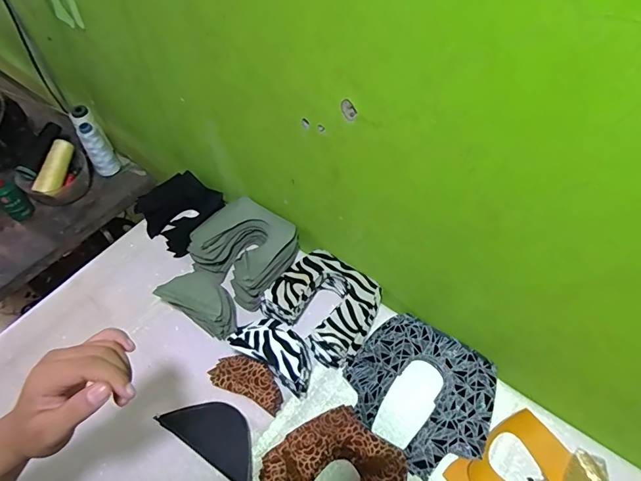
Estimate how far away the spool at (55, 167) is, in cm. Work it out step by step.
Edge pixels: (68, 141), (43, 194)
True span ≈ 11.0 cm
Span in the image = √((68 − 43)² + (194 − 141)²) = 59 px
Focal length ≈ 420 px
Distance = focal length × true span / span in the image = 420 × 11.0 / 59 = 78.3 cm
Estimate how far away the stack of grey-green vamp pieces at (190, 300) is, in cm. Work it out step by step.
Edge pixels: (168, 281), (235, 330)
True span ≈ 12.7 cm
Span in the image = √((235 − 168)² + (330 − 281)²) = 83 px
Distance = focal length × true span / span in the image = 420 × 12.7 / 83 = 64.3 cm
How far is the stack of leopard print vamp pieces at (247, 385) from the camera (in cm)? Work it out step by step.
Edge pixels: (207, 372), (280, 409)
True span ≈ 11.7 cm
Span in the image = √((280 − 207)² + (409 − 372)²) = 82 px
Distance = focal length × true span / span in the image = 420 × 11.7 / 82 = 59.9 cm
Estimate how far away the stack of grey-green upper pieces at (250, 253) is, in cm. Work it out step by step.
Edge pixels: (207, 219), (280, 274)
True span ≈ 15.3 cm
Span in the image = √((280 − 207)² + (274 − 219)²) = 91 px
Distance = focal length × true span / span in the image = 420 × 15.3 / 91 = 70.6 cm
